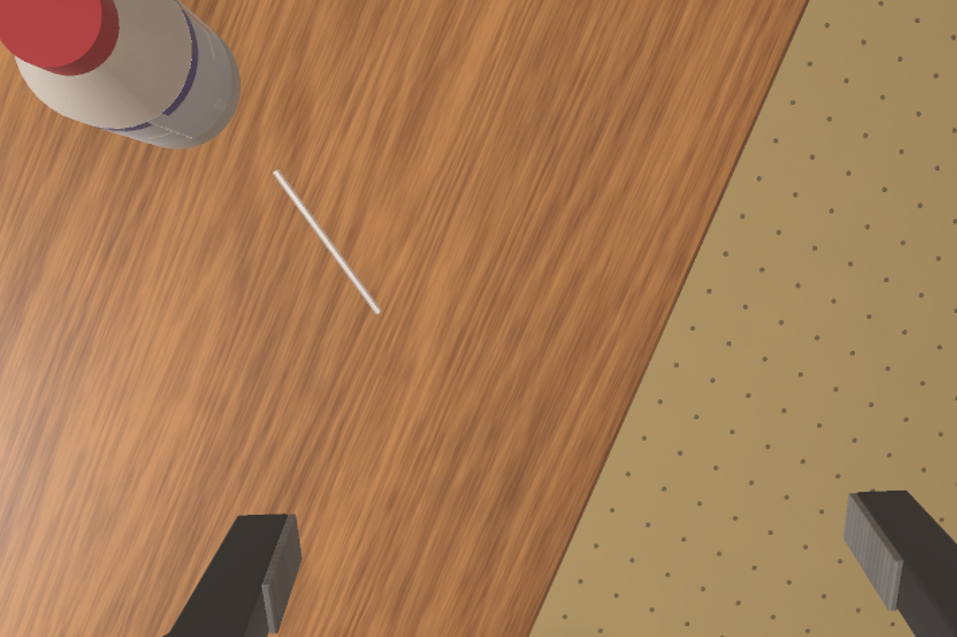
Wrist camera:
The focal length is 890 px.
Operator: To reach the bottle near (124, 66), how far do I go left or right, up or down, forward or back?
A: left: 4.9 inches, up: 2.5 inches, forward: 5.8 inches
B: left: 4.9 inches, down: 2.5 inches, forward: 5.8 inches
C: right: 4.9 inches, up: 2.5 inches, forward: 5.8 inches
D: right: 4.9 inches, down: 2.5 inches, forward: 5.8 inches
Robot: A
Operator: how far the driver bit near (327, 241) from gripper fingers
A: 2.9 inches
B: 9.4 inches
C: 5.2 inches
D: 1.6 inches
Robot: B
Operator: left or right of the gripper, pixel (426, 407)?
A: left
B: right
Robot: A
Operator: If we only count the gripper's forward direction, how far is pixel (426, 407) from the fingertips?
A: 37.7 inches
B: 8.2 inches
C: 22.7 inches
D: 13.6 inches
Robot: B
